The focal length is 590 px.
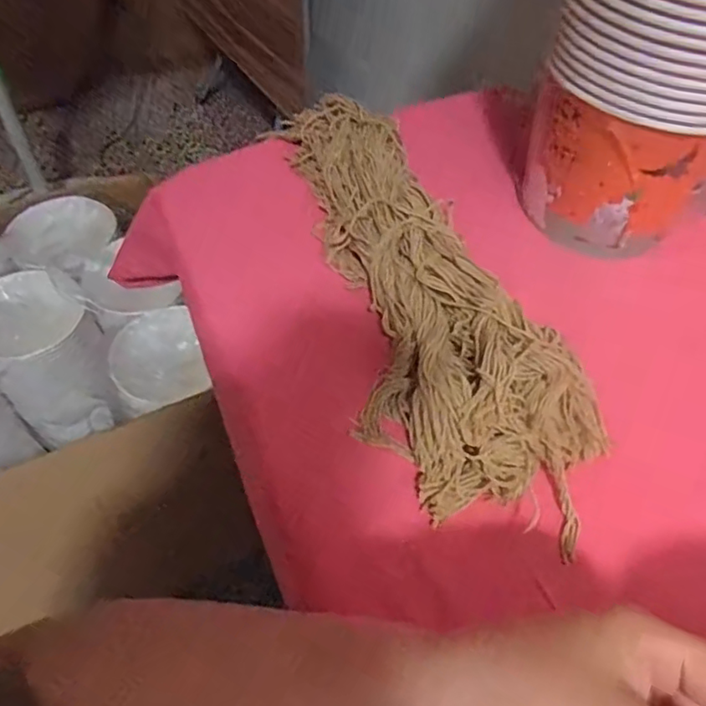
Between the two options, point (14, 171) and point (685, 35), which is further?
point (14, 171)

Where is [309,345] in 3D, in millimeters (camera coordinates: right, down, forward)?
(-33, -5, 450)

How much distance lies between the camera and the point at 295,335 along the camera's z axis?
45.8 cm

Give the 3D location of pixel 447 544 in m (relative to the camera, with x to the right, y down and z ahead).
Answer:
(0.057, 0.114, 0.352)

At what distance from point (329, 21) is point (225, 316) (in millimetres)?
1042

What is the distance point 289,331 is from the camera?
461 mm

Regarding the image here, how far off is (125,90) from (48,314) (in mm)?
1298

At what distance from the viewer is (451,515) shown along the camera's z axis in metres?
0.357

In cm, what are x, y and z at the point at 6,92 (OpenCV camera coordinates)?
(-81.4, -61.2, 138.7)

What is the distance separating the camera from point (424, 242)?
1.420ft

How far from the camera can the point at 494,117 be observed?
58.9 centimetres

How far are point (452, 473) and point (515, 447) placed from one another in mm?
40

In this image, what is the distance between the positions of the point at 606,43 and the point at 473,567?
347mm

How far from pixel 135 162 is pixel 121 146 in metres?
0.070

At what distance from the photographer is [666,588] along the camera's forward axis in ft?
1.102

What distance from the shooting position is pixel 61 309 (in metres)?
0.852

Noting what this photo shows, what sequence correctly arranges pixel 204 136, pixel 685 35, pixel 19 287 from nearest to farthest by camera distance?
pixel 685 35, pixel 19 287, pixel 204 136

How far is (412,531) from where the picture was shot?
1.169 ft

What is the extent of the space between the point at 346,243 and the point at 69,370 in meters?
0.612

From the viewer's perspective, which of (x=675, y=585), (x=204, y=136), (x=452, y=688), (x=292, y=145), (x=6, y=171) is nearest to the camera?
(x=452, y=688)

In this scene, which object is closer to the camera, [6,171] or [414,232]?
[414,232]

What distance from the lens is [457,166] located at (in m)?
0.568

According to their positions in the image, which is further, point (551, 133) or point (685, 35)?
point (551, 133)
